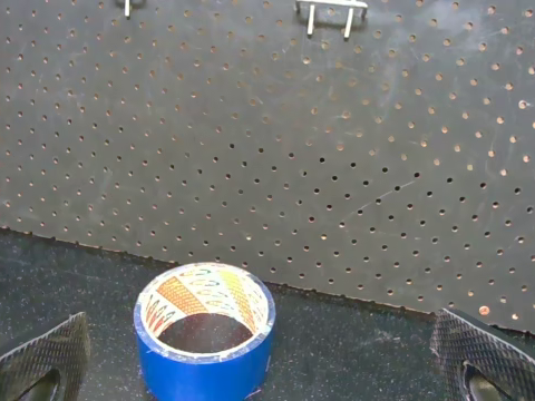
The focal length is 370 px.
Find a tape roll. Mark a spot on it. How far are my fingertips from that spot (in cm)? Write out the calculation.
Where the fingertips would meet: pixel (263, 316), depth ≈ 9.9 cm
Tape roll: pixel (213, 289), depth ≈ 27.9 cm
Ahead = object depth - fingertip depth = 27.9 - 9.9 = 18.0 cm
Right of the fingertips ≈ -3.7 cm
Down from the fingertips ≈ 3.4 cm
Distance = √(ahead² + right² + down²) = √(18.0² + (-3.7)² + 3.4²) = 18.7 cm
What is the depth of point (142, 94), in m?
0.323
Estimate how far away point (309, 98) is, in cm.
30.3
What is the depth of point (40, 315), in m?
0.281
